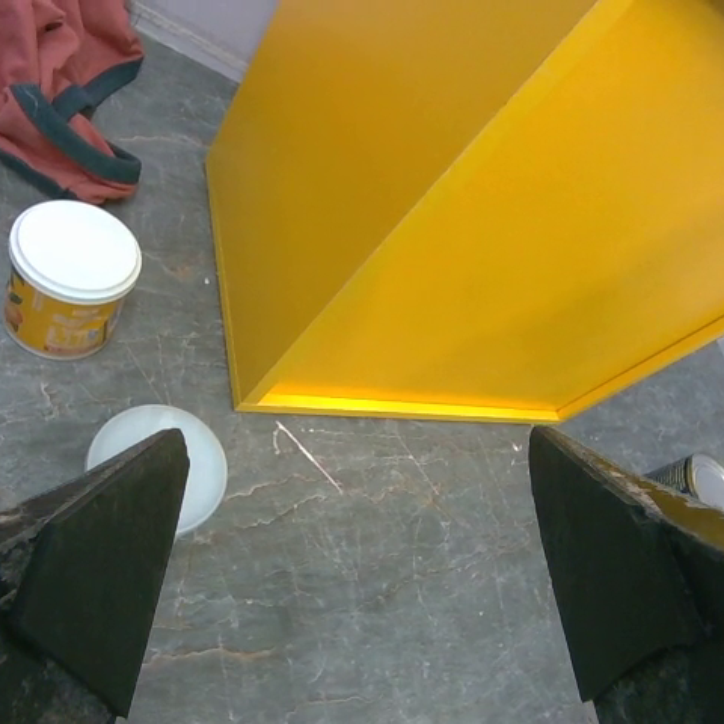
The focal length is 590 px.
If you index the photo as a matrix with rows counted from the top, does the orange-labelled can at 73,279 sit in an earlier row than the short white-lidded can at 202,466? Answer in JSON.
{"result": "yes"}
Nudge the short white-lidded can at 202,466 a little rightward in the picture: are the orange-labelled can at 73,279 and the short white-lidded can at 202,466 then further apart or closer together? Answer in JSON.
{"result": "further apart"}
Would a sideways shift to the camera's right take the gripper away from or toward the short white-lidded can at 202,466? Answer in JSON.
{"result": "away from"}
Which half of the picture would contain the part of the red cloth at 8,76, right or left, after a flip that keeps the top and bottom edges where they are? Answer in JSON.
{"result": "right"}
